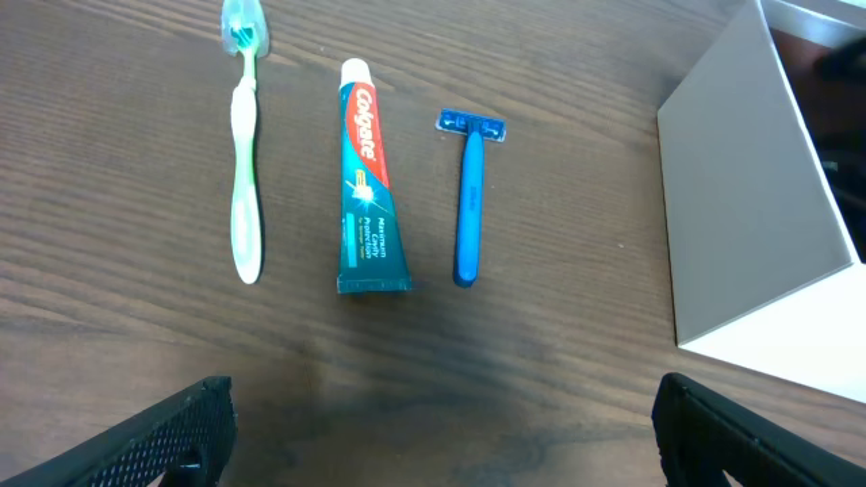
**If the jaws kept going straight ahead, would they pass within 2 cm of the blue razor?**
No

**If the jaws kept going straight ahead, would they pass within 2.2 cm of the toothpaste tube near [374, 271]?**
No

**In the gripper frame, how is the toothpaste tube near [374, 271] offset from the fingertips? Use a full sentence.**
You'd move 2.8 cm to the left, 2.8 cm down and 10.7 cm forward.

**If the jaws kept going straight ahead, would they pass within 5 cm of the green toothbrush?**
No

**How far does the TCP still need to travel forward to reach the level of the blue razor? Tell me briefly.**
20.0 cm ahead.

